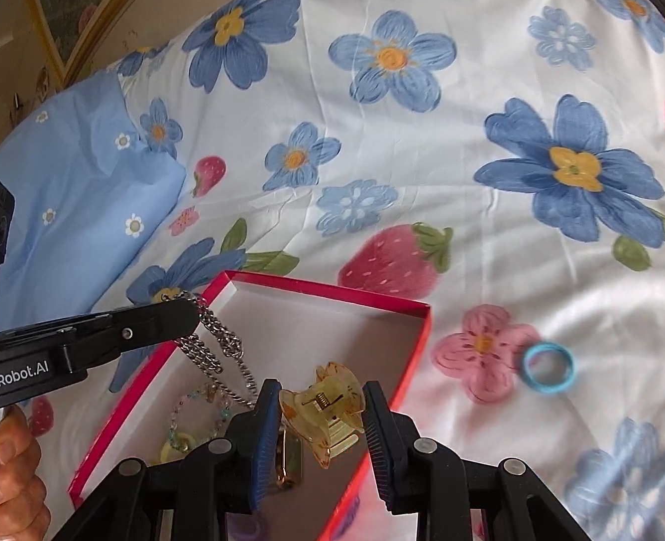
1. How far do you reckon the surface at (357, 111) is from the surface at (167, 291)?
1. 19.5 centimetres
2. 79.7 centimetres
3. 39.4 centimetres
3.
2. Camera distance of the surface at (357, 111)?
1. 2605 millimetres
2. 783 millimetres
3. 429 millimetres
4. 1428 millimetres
3.
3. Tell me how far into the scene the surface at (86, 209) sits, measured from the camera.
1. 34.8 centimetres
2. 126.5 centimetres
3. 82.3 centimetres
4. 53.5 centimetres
4.
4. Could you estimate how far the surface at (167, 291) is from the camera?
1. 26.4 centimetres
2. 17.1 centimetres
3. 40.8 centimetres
3.
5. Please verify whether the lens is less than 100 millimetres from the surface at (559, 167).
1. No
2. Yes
1.
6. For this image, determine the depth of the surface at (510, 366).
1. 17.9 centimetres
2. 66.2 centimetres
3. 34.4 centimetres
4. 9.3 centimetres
1.
